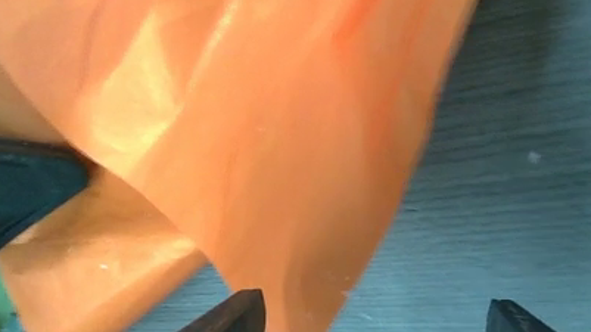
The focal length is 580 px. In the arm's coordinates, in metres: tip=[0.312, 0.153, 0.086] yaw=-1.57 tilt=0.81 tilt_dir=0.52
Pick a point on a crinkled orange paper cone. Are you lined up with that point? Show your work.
Crinkled orange paper cone: at (239, 47)
Going straight down, the gripper lands at: (466, 260)
Gap right in the image ≈ -0.052 m
Gap up in the image ≈ 0.069 m
Image right, in the arm's axes = (cos(yaw), sin(yaw)) = (cos(-1.57), sin(-1.57)) = (0.001, -1.000)
Image up, in the arm's axes = (-sin(yaw), cos(yaw)) = (1.000, 0.001)
Move = gap right × image right + gap up × image up = -0.052 × (0.001, -1.000) + 0.069 × (1.000, 0.001) = (0.069, 0.052) m
New position = tip + move = (0.312, 0.153) + (0.069, 0.052) = (0.381, 0.205) m
Distance to move = √(0.069² + 0.052²) = 0.086 m
Lined up (within 0.02 m)? 0.086 ≥ 0.02, so no
